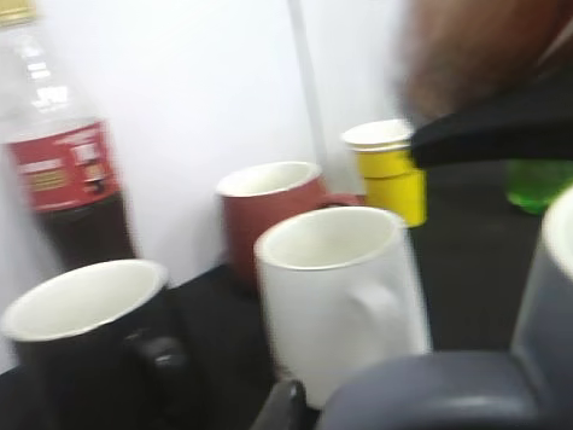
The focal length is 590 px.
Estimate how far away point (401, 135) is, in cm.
54.5
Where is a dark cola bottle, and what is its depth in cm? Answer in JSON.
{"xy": [59, 179], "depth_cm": 35.9}
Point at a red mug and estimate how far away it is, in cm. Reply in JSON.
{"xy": [276, 203], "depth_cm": 42.6}
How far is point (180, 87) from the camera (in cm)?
47.7
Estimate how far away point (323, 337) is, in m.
0.298
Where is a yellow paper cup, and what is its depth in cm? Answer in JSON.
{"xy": [385, 167], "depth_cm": 51.3}
